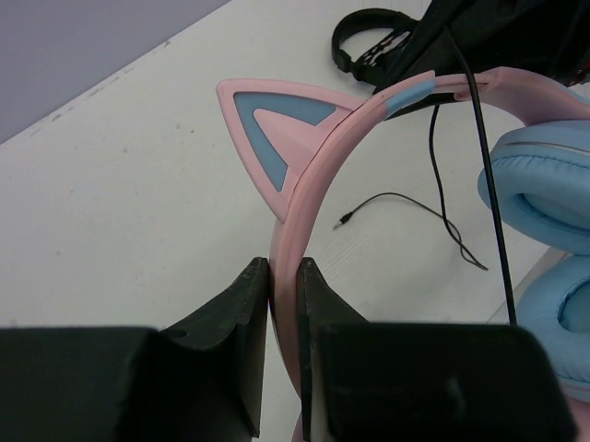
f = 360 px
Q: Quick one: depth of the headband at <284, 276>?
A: 13.1 centimetres.
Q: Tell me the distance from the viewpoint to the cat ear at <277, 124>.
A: 13.2 centimetres.
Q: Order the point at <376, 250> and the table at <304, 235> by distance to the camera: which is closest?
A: The table at <304, 235>.
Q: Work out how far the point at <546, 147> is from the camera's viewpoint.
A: 15.7 centimetres.
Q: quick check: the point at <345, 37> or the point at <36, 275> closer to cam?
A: The point at <36, 275>.
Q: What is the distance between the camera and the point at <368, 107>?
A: 13.5 centimetres.
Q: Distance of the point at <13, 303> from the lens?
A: 46.9 centimetres.
